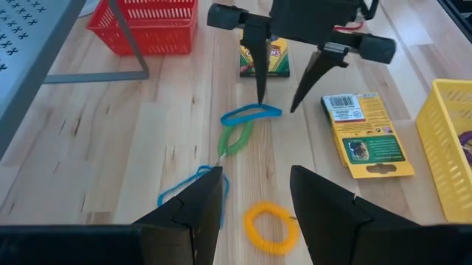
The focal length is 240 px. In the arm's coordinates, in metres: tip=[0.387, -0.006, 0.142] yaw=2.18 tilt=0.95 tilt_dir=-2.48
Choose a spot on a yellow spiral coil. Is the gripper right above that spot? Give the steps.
Yellow spiral coil: pixel (274, 247)
Where the gripper would land: (259, 239)
Offset right in the image ≈ 0.014 m
Offset up in the image ≈ -0.008 m
Image right, in the arm's axes = (cos(yaw), sin(yaw)) = (cos(2.18), sin(2.18)) = (-0.572, 0.820)
Image up, in the arm's axes = (-sin(yaw), cos(yaw)) = (-0.820, -0.572)
Move = offset right × image right + offset up × image up = 0.014 × (-0.572, 0.820) + (-0.008) × (-0.820, -0.572) = (-0.001, 0.016) m
New position = tip + move = (0.387, -0.006) + (-0.001, 0.016) = (0.386, 0.010) m
Distance to move = √((-0.001)² + 0.016²) = 0.016 m
Lined up (within 0.02 m)? 0.016 < 0.02, so yes
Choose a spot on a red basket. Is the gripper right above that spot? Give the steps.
Red basket: pixel (161, 19)
Where the gripper would land: (259, 239)
Offset right in the image ≈ -0.157 m
Offset up in the image ≈ 0.363 m
Image right, in the arm's axes = (cos(yaw), sin(yaw)) = (cos(2.18), sin(2.18)) = (-0.572, 0.820)
Image up, in the arm's axes = (-sin(yaw), cos(yaw)) = (-0.820, -0.572)
Move = offset right × image right + offset up × image up = -0.157 × (-0.572, 0.820) + 0.363 × (-0.820, -0.572) = (-0.208, -0.336) m
New position = tip + move = (0.387, -0.006) + (-0.208, -0.336) = (0.179, -0.342) m
Distance to move = √((-0.208)² + (-0.336)²) = 0.395 m
Lined up (within 0.02 m)? 0.395 ≥ 0.02, so no
